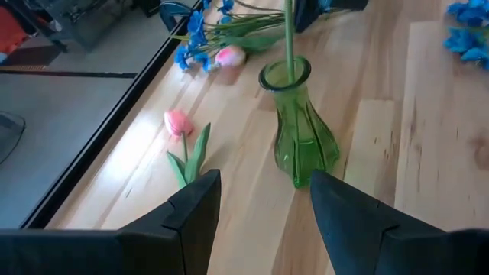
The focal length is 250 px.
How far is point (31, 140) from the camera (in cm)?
224.7
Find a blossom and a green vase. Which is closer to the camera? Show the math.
Blossom: pixel (179, 125), depth ≈ 33.7 cm
Green vase: pixel (306, 146), depth ≈ 22.1 cm
Compare the depths: 22.1 < 33.7
Answer: green vase
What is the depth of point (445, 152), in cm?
22.8
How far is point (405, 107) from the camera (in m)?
0.267
